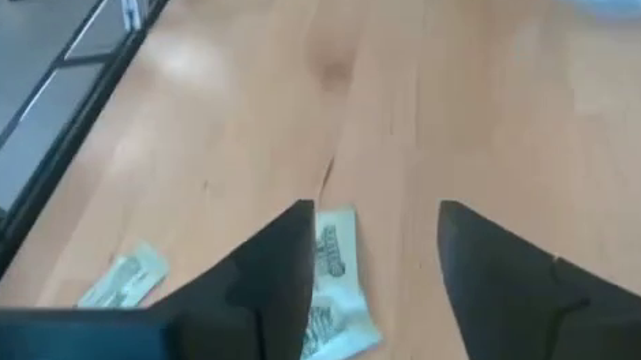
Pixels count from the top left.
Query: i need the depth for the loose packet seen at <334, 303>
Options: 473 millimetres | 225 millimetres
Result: 225 millimetres
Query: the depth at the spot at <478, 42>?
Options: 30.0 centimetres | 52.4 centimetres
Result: 30.0 centimetres
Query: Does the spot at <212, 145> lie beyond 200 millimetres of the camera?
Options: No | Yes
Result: Yes
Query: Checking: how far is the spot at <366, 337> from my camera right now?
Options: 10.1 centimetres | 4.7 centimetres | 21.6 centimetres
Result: 21.6 centimetres
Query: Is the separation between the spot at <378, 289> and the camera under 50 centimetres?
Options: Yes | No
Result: Yes
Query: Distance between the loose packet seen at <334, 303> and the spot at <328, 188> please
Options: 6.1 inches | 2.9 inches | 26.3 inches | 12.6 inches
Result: 2.9 inches
